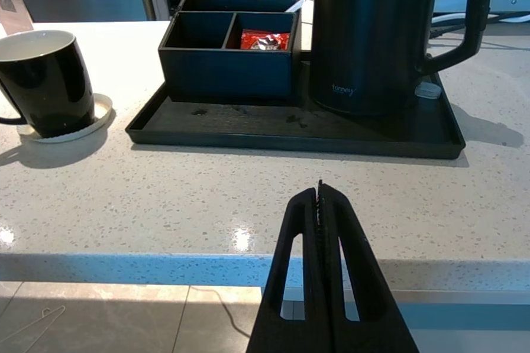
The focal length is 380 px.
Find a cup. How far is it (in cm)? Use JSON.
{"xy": [31, 60], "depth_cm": 36.5}
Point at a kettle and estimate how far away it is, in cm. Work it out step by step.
Location: (372, 62)
Opposite edges: (311, 57), (468, 57)
Apparent size = 468 - 311 = 157 px
Real size ≈ 16.8 cm
Depth = focal length · real size / apparent size = 380 · 16.8 / 157 = 40.7 cm
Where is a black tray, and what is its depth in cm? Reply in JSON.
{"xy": [257, 125], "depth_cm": 43.6}
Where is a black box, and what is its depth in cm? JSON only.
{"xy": [215, 70], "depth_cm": 46.2}
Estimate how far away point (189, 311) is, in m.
1.26
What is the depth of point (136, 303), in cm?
128.0
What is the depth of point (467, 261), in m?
0.28
